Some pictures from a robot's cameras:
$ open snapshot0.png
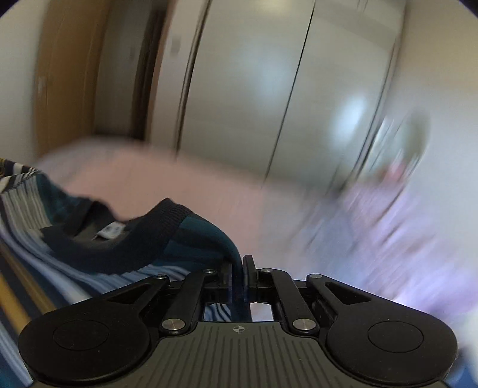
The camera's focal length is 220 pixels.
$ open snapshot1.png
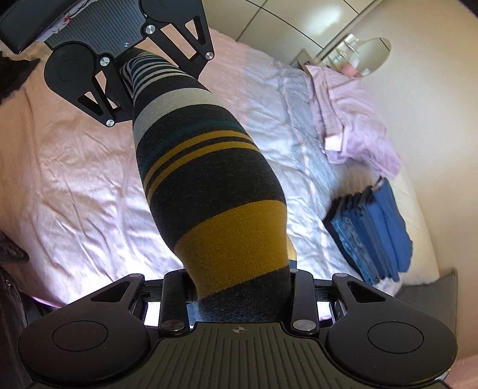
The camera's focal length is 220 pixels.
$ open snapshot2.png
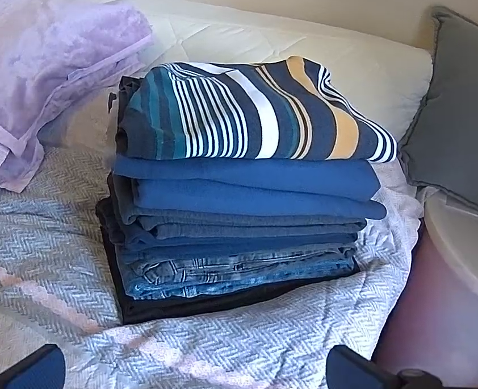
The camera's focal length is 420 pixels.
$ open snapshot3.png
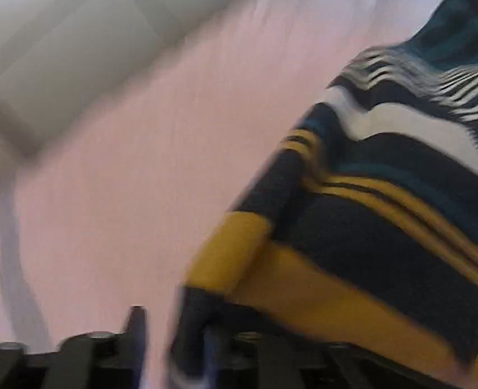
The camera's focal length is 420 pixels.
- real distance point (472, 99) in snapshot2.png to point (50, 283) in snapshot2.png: 953mm
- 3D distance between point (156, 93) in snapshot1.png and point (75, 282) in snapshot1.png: 349mm
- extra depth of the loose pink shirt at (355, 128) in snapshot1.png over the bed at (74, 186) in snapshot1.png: 522mm
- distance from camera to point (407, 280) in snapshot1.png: 842mm
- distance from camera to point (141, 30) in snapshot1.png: 116mm
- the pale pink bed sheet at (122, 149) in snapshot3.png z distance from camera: 836mm
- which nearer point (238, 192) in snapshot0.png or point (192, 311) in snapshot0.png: Point (192, 311) in snapshot0.png
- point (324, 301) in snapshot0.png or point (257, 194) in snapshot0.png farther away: Point (257, 194) in snapshot0.png
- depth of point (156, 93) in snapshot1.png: 104mm
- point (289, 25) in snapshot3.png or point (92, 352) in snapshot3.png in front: Point (92, 352) in snapshot3.png
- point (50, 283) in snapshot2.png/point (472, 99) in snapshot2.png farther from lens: Point (472, 99) in snapshot2.png
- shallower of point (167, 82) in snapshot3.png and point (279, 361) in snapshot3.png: Point (279, 361) in snapshot3.png
